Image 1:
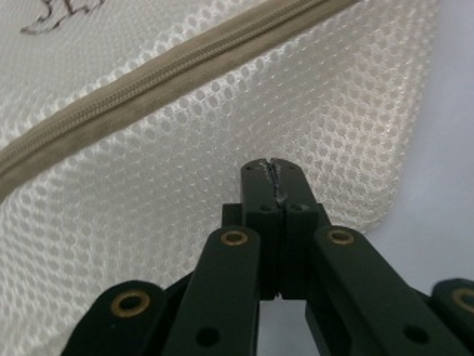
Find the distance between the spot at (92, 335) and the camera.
5.3 cm.
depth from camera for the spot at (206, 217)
13.3 cm.
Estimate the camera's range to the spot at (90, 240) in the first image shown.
12.8 cm.
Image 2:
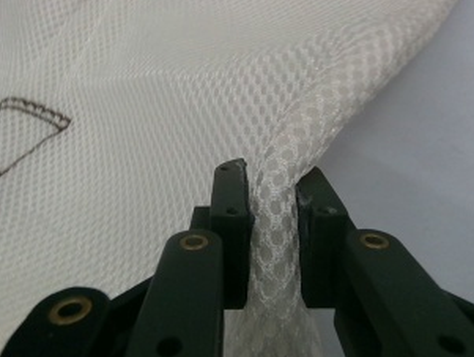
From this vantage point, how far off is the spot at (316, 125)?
9.9 cm.
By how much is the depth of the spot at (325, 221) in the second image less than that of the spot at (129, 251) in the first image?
5.4 cm.
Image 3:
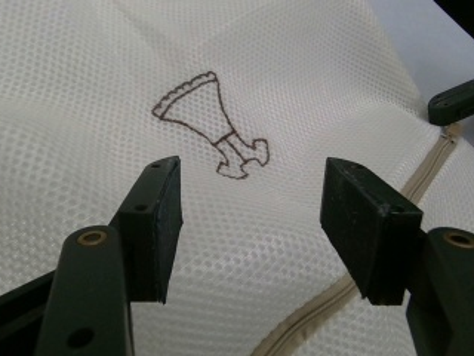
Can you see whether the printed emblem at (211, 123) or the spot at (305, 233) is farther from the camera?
The printed emblem at (211, 123).
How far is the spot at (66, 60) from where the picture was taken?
18.5 cm.
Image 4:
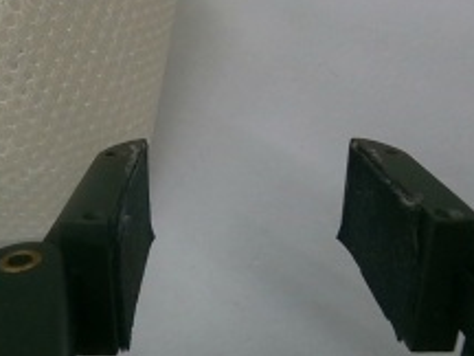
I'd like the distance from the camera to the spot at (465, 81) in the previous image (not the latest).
36.5 cm.
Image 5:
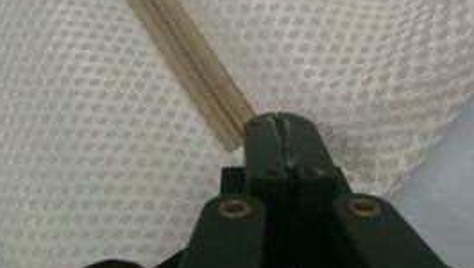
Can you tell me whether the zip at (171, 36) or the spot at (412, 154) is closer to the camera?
The spot at (412, 154).
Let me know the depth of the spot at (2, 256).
10.5 cm.
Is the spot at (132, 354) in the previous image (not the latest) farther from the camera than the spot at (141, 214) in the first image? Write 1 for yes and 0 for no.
1
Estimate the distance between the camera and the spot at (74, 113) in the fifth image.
11.4 cm.
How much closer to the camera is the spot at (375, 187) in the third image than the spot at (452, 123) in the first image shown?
5.1 cm.
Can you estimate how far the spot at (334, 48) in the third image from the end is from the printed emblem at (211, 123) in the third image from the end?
13.1 cm.
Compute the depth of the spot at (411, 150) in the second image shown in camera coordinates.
14.3 cm.
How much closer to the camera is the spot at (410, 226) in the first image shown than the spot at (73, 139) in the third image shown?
2.8 cm.
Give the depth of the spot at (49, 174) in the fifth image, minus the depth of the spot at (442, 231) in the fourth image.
3.4 cm.
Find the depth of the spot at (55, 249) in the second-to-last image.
7.1 cm.
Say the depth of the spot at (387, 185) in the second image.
14.0 cm.
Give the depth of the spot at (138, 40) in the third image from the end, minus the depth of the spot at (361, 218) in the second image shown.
7.2 cm.
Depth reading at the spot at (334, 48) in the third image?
26.4 cm.
